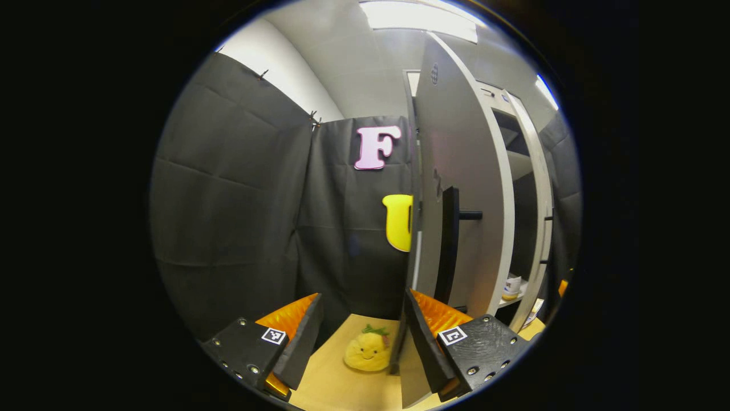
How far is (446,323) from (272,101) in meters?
1.40

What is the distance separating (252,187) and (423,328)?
3.412 feet

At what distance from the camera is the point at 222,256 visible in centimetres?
64.6

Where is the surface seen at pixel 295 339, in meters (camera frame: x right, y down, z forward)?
(-0.037, 0.082, 0.069)

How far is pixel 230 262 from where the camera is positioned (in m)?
0.69

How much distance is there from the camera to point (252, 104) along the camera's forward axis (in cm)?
77.1

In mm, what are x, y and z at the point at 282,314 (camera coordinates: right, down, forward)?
(-56, 83, 96)

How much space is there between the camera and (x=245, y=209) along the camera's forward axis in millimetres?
821

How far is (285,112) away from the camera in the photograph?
105.7 centimetres

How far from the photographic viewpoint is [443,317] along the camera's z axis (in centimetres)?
9.1

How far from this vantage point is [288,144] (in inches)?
44.41

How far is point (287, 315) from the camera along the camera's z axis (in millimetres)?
96

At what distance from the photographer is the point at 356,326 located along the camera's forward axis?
0.76 metres

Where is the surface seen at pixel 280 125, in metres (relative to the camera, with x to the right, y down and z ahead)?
(-0.566, -0.640, 1.033)
